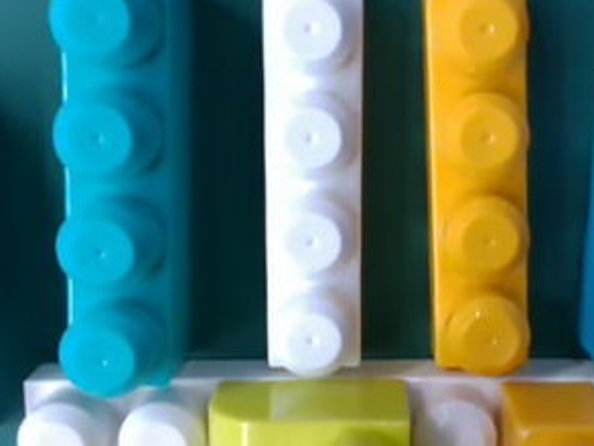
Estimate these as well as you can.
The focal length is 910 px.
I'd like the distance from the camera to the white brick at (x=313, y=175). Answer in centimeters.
about 28.5 cm
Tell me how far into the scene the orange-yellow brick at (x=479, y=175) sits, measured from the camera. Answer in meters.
about 0.282 m
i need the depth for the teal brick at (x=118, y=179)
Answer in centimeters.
about 27.0 cm
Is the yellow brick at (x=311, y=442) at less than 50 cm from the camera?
yes
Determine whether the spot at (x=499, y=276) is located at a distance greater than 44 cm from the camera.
no
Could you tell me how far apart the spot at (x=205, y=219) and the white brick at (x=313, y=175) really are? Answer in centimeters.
about 5.5 cm
